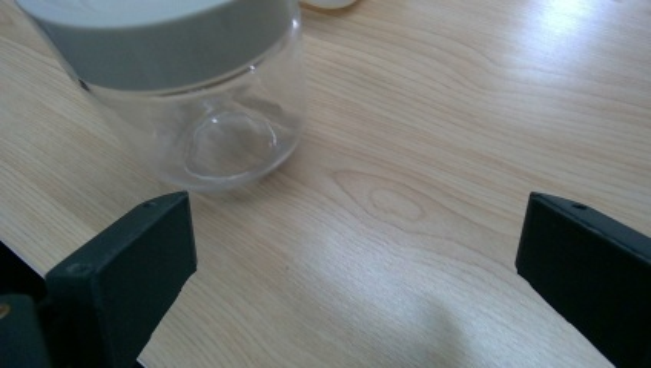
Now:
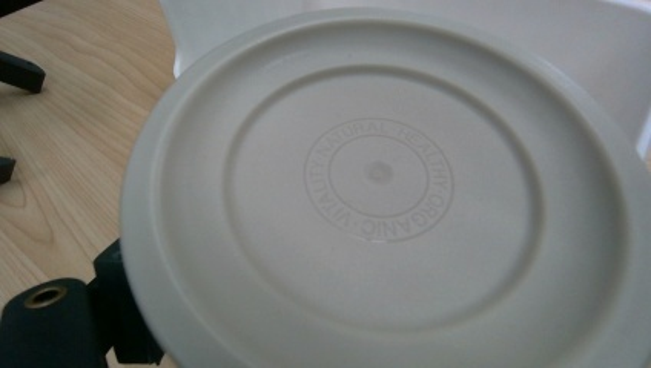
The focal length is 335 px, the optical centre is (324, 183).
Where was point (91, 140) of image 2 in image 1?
out of view
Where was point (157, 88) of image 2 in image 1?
out of view
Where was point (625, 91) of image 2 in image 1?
out of view
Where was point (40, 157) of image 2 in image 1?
out of view
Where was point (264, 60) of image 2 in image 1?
out of view
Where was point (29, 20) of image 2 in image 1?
out of view
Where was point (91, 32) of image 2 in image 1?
out of view
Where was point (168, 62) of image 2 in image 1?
out of view
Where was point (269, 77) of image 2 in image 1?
out of view
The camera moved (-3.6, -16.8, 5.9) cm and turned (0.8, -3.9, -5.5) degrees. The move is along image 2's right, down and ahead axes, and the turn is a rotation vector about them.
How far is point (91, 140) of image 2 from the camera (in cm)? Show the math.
Match in image 1: out of view, so can't triangulate
Depth ≈ 24.4 cm
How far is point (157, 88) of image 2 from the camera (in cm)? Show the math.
Match in image 1: out of view, so can't triangulate
Depth ≈ 27.6 cm
